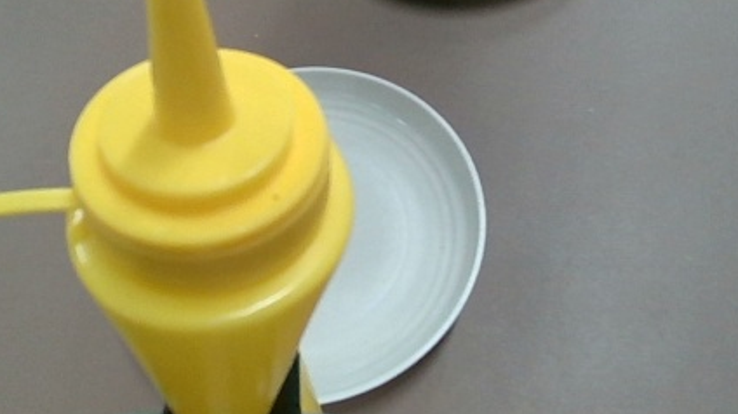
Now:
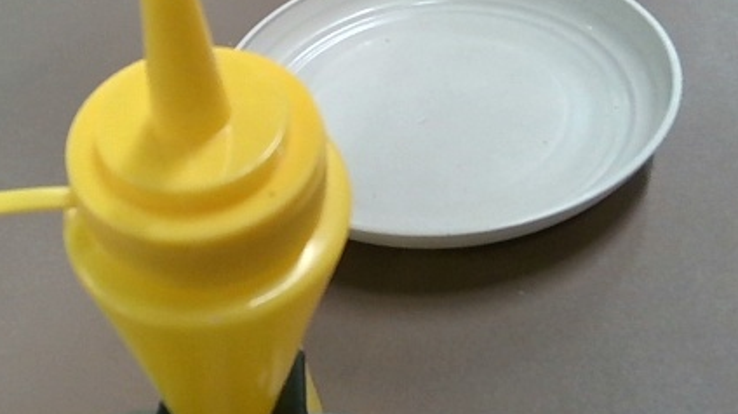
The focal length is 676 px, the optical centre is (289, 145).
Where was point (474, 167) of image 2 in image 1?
[327, 307]
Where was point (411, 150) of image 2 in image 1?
hidden
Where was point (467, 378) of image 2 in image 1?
out of view
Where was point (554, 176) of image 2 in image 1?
[384, 324]
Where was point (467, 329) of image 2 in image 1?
out of view
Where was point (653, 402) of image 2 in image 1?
out of view
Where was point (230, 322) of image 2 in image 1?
moved
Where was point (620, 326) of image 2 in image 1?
out of view
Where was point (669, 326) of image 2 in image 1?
out of view
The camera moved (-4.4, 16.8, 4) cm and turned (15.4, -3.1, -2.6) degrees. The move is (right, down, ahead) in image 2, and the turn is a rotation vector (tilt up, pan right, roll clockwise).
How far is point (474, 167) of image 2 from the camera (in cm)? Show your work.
Same point in image 1: (327, 307)
Lens distortion: small
Corrected for the turn = (327, 307) rotated by (-15.4, 3.1, 2.6) degrees = (358, 522)
Parallax in y = 522 - 167 = 355 px
Pixels from centre = 522 - 145 = 377 px
Depth = (focal length * move down - pixels from centre * move ahead) / parallax = (676 * 16.8 - 377 * 4) / 355 = (11356.8 - 1508) / 355 = 9848.8 / 355 = 27.7 cm
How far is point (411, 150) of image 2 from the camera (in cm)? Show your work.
Same point in image 1: hidden, so can't triangulate
Depth by eye ≈ 29.3 cm
